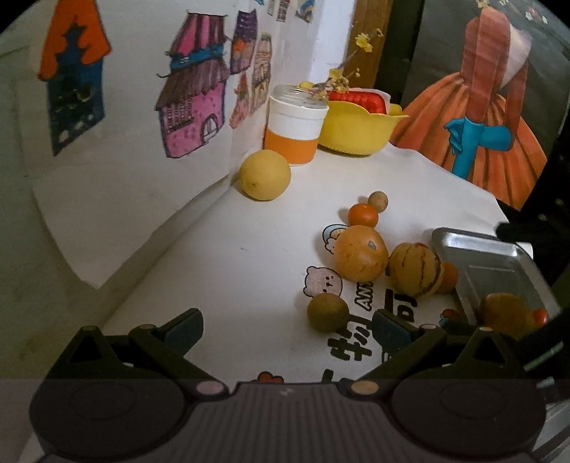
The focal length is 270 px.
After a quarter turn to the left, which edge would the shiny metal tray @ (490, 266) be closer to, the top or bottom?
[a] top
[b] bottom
a
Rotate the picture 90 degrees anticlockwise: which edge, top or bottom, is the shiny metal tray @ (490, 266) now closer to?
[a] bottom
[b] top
b
